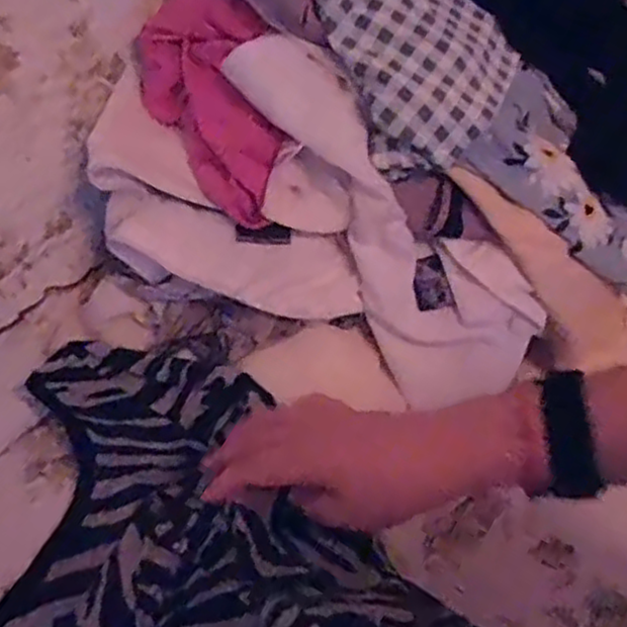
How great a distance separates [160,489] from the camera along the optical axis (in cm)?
53.9

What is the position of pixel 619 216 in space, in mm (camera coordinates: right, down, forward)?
(259, -82, 613)

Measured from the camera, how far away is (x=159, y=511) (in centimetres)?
53.4

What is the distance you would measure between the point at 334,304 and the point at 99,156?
199 mm

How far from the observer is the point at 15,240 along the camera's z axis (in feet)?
1.829

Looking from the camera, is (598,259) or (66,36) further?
(598,259)

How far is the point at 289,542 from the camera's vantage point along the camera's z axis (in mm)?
493

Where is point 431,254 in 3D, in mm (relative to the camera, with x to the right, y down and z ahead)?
(89, -45, 555)

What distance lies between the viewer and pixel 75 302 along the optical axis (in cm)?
60.7

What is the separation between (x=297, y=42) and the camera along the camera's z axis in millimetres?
537

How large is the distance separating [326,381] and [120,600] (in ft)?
0.683

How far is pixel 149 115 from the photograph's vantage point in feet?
1.877

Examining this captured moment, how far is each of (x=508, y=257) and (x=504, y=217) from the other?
0.099 feet

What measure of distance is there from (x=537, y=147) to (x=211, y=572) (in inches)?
15.60

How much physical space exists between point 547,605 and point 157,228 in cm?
38.3

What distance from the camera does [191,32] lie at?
54.9 cm

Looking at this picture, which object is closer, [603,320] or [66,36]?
[66,36]

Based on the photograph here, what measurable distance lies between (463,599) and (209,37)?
0.450 meters

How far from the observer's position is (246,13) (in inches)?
22.06

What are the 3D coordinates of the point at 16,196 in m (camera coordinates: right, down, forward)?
(-0.217, -0.086, 0.544)

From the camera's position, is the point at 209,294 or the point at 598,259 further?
the point at 598,259
